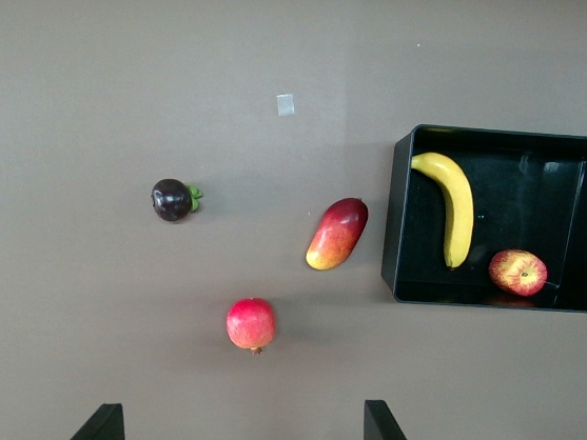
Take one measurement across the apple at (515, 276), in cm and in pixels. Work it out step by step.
Actual size ≈ 6.5 cm
Opposite edges: (508, 291), (528, 252)
Size in pixels = √((528 − 508)² + (291 − 252)²) = 44 px
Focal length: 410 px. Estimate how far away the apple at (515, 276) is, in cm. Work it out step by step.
Depth = focal length × actual size ÷ size in pixels = 410 × 6.5 ÷ 44 = 60.6 cm
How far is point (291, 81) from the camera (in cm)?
60.6
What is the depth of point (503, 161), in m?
0.633
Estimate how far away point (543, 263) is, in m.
0.601
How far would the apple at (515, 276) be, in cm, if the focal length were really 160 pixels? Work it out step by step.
Depth = focal length × actual size ÷ size in pixels = 160 × 6.5 ÷ 44 = 23.6 cm
